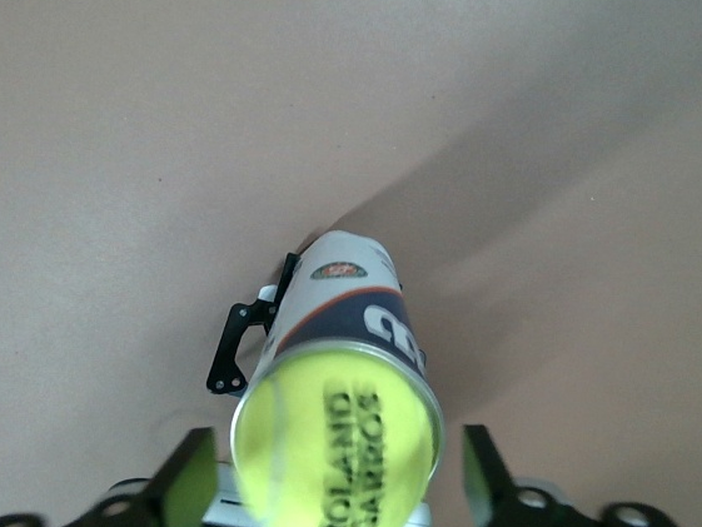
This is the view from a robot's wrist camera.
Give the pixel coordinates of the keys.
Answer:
No keys in view
Estimate how far from the lens the surface at column 523, row 159 is. Give it in cm. Roughly is fine. Don't use digits.
Answer:
Thirty-four centimetres
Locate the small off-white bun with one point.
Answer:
Not in this picture
Need to know the nearer one: the surface at column 247, row 16 or the surface at column 680, row 482.
Answer:
The surface at column 247, row 16
Distance of the can at pixel column 351, row 301 from the lens (cm)? Roughly is fine. Don't use digits.
Answer:
Eighteen centimetres
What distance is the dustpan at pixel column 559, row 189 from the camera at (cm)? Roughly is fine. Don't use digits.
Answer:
No dustpan visible
